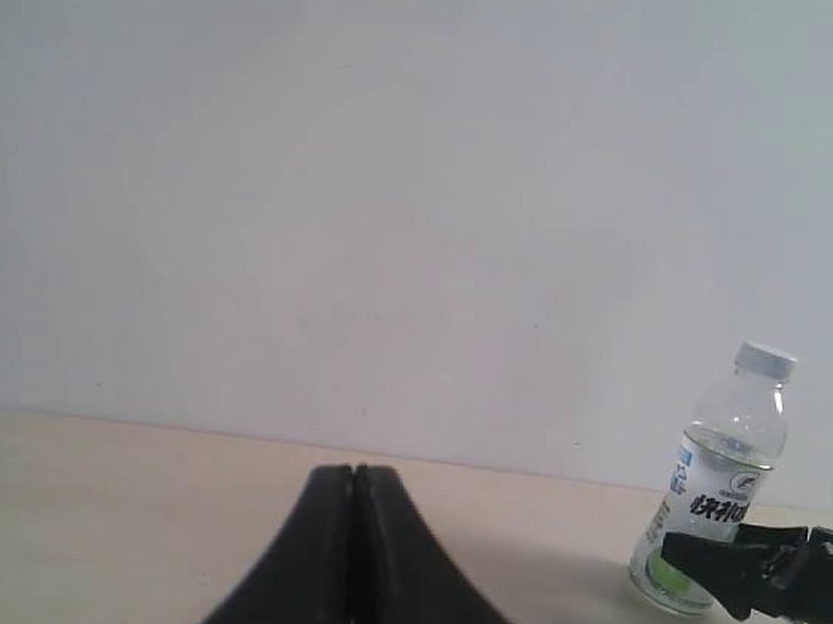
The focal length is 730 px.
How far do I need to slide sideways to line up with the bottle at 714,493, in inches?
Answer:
right 9.3 in
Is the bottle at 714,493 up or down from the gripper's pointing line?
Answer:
down
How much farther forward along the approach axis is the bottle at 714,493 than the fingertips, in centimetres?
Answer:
31.7 cm
